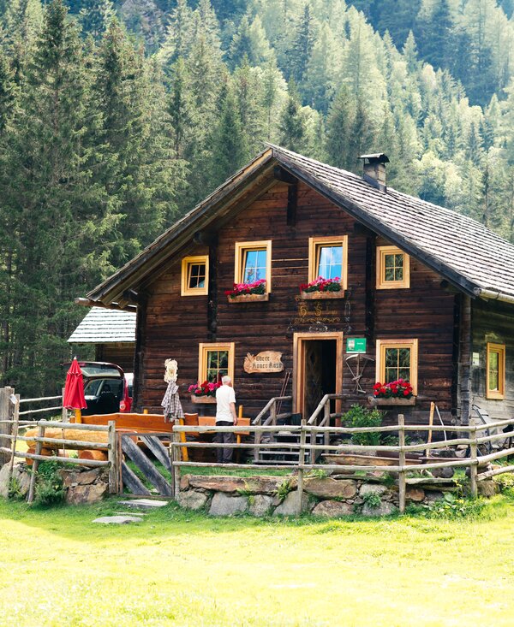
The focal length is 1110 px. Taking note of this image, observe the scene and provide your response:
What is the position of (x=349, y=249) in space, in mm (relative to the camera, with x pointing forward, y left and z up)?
(25047, -2073, 1446)

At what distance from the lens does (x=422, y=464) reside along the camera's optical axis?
19.3 m

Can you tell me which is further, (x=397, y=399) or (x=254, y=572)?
(x=397, y=399)

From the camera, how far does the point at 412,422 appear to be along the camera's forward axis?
23.6 meters

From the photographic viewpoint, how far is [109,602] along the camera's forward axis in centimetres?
1183

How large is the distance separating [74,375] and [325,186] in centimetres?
681

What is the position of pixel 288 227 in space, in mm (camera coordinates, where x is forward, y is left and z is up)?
(25875, -727, 1992)

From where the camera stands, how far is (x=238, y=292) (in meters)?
26.0

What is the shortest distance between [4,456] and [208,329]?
597 centimetres

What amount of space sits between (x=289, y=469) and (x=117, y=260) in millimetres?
31890

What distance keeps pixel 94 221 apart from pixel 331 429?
3099 cm

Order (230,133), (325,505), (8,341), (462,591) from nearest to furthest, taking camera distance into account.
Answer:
(462,591) → (325,505) → (8,341) → (230,133)

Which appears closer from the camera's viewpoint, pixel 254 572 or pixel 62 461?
pixel 254 572

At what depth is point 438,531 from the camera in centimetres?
1638

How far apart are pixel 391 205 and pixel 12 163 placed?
2550 centimetres

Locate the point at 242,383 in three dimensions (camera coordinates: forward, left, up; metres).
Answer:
(25.89, 0.35, -1.63)

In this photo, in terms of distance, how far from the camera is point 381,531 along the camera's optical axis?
54.4 ft

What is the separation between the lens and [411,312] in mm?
24016

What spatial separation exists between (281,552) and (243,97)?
212 ft

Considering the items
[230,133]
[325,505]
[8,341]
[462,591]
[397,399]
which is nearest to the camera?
[462,591]

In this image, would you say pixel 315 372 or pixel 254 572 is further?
pixel 315 372

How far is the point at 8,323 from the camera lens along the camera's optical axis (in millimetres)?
47312

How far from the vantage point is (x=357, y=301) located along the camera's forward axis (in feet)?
81.1
